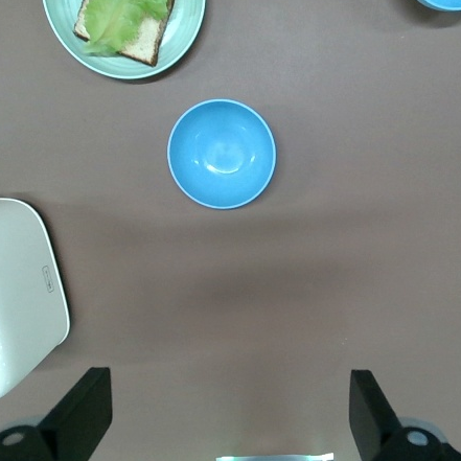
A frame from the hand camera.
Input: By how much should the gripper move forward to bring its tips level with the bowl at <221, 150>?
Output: around 383 millimetres
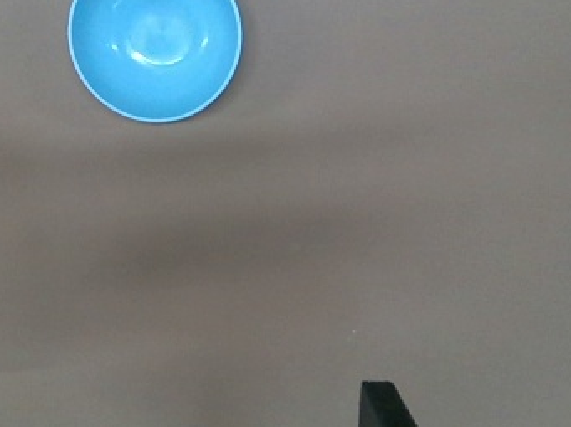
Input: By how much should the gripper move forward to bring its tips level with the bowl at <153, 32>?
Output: around 382 millimetres
